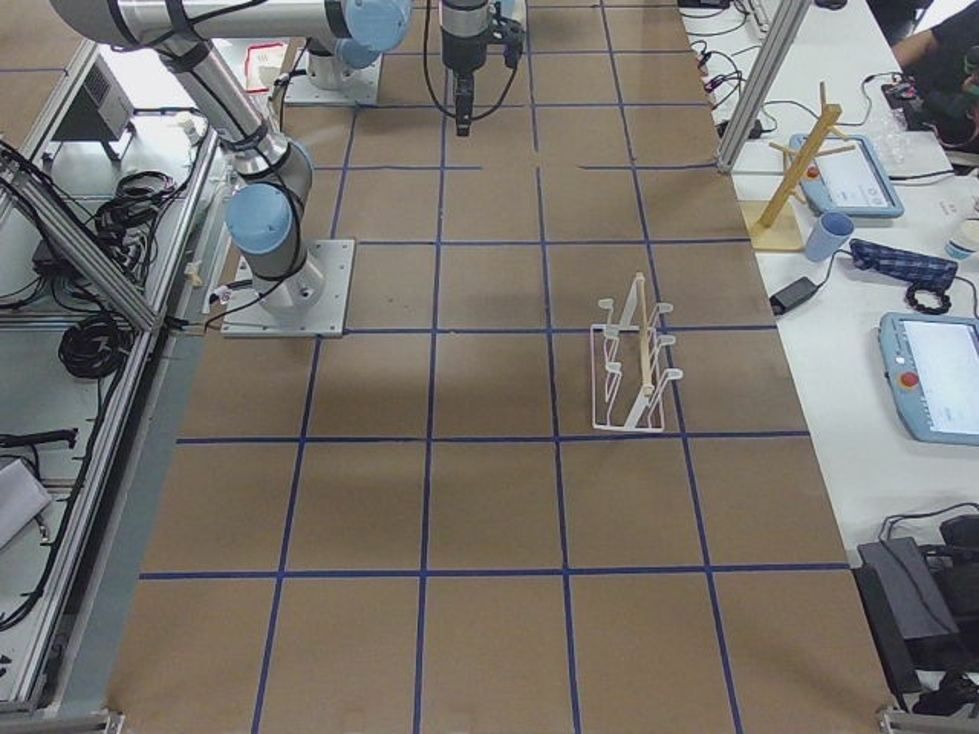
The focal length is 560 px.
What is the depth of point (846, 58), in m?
1.772
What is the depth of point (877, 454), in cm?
111.5
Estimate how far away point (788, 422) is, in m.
1.067
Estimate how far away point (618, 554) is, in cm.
95.6
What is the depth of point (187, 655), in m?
0.886
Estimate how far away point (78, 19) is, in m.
0.708
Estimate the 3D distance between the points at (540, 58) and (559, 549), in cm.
137.6
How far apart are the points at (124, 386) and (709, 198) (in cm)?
186.3
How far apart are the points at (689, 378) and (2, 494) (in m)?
1.911
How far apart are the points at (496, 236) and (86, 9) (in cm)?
81.1
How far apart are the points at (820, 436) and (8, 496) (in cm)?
213.0
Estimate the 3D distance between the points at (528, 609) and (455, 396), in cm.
40.4
